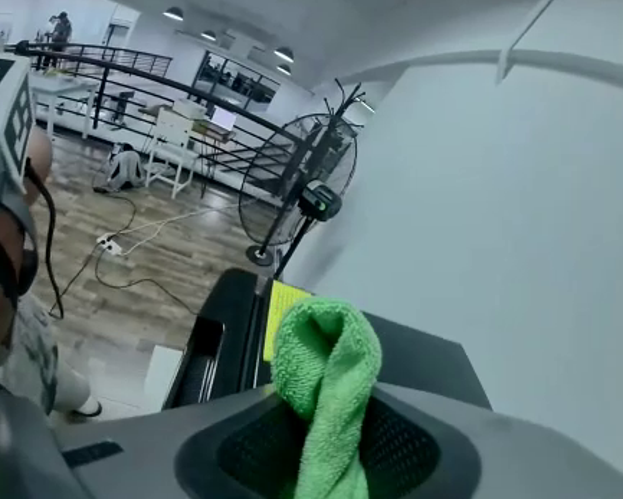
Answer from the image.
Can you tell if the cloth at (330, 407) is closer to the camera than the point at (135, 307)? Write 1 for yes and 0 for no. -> 1
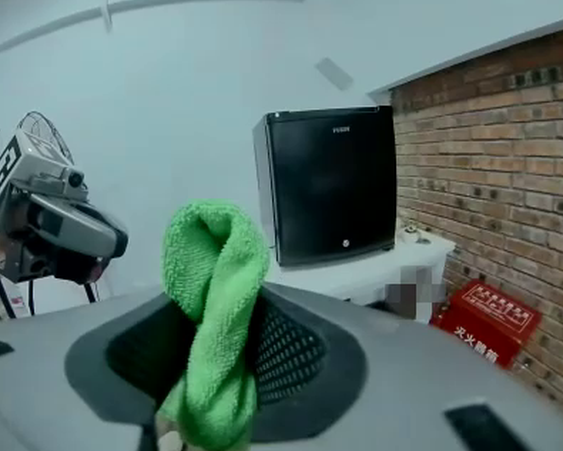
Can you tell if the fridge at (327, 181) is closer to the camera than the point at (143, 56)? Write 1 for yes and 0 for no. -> 1
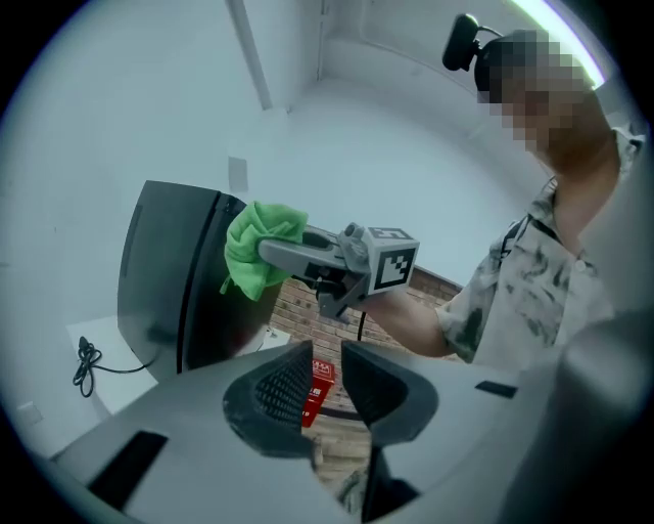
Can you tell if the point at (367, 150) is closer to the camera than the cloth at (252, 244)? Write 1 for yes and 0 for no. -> 0
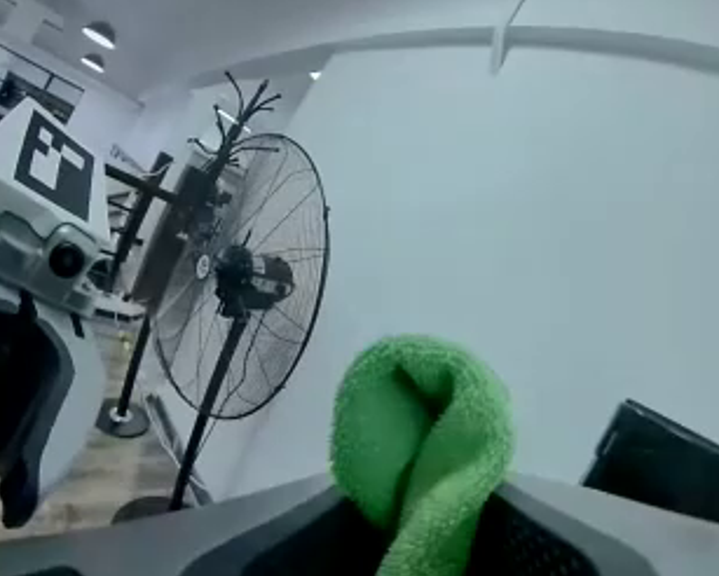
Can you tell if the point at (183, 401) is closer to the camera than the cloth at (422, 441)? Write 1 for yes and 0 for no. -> 0
